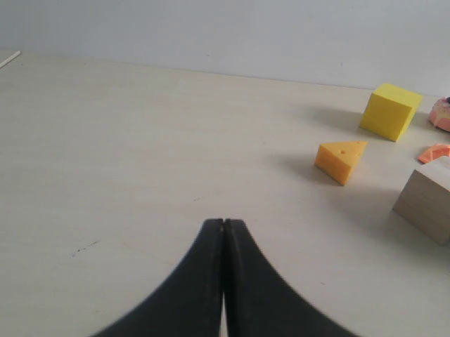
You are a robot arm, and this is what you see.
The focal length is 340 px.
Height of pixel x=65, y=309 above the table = 0.0 cm
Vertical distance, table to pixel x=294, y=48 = 6.5 cm
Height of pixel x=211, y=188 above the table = 0.0 cm
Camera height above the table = 26.7 cm
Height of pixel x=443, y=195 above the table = 5.3 cm
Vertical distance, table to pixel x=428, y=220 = 1.8 cm
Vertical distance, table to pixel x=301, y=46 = 6.9 cm
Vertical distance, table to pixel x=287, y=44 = 7.0 cm
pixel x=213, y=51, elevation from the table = 4.2 cm
